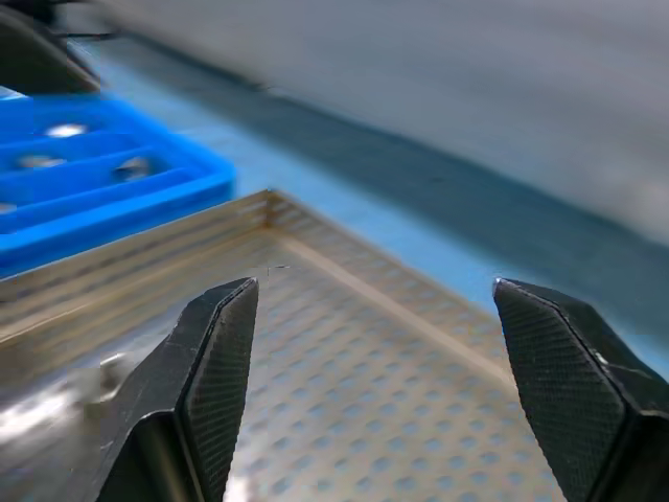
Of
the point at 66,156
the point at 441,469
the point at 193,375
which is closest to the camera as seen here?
the point at 193,375

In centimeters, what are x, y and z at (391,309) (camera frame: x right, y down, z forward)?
(4.7, 4.1, 30.8)

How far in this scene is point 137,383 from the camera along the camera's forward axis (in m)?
0.063

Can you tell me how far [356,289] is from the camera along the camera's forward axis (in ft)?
1.049

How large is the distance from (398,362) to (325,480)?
0.302 feet

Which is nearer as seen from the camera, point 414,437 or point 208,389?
point 208,389

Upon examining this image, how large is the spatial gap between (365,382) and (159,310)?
142 millimetres

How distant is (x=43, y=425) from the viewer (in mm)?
200

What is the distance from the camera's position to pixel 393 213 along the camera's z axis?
421 mm

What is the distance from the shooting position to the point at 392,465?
211 millimetres

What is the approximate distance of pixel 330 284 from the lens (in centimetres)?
31.9

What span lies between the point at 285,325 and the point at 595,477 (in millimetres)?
227

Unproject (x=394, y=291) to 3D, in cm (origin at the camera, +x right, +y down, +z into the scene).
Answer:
(5.0, 2.8, 31.4)

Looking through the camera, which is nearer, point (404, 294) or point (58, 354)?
point (58, 354)

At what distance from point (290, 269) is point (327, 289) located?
3.5cm

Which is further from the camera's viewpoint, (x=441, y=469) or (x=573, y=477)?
(x=441, y=469)

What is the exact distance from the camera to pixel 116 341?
24.5 cm

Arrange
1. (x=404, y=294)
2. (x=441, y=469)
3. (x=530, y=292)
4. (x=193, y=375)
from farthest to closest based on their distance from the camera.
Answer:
1. (x=404, y=294)
2. (x=441, y=469)
3. (x=530, y=292)
4. (x=193, y=375)

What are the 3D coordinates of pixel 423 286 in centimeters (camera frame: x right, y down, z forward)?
(7.0, 2.4, 30.2)

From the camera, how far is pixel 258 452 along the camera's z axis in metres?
0.206

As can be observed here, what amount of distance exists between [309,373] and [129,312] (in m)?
0.124

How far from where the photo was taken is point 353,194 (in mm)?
444

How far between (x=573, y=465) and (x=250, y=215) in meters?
0.309
